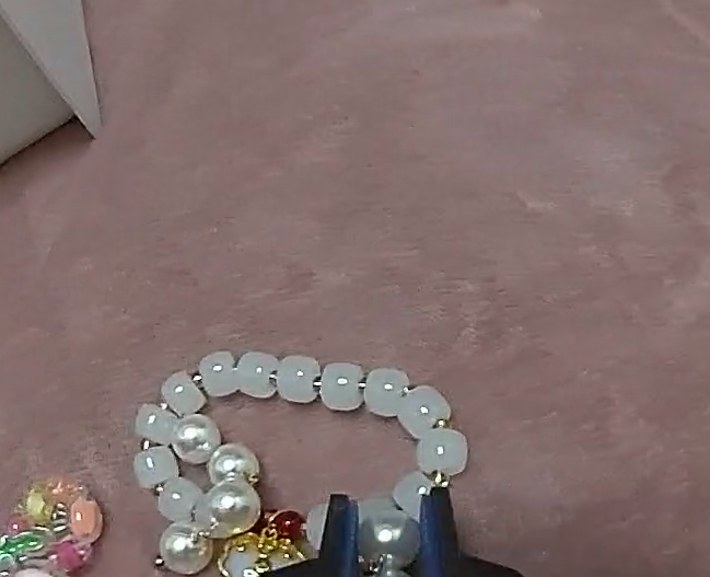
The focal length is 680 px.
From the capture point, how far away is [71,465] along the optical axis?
5.96 inches

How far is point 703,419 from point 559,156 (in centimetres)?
7.6

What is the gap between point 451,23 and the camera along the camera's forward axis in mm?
200

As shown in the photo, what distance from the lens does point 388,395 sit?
5.46 inches

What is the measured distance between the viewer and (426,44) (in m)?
0.196

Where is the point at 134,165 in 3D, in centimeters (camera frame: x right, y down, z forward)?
(-7.0, -3.9, 20.1)

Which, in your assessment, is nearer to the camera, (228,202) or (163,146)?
(228,202)

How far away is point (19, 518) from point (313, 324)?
90 mm

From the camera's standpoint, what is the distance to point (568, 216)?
0.151 metres

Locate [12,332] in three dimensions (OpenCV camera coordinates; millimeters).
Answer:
(-101, 11, 179)

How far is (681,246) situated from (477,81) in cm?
7.6

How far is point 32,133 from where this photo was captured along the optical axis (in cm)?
22.7

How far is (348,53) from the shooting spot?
0.203 meters

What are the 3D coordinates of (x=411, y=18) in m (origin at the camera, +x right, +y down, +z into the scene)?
(0.018, -0.088, 0.206)

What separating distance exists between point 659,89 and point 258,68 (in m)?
0.124

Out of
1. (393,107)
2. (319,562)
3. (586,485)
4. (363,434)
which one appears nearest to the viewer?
(319,562)

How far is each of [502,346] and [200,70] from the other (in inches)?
5.74

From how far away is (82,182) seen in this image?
0.207m

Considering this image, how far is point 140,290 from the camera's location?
6.82 inches

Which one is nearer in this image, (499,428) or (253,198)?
(499,428)

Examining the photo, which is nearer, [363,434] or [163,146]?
[363,434]

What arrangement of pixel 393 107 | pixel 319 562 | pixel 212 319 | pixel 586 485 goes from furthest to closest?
1. pixel 393 107
2. pixel 212 319
3. pixel 586 485
4. pixel 319 562

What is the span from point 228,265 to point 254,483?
0.058m
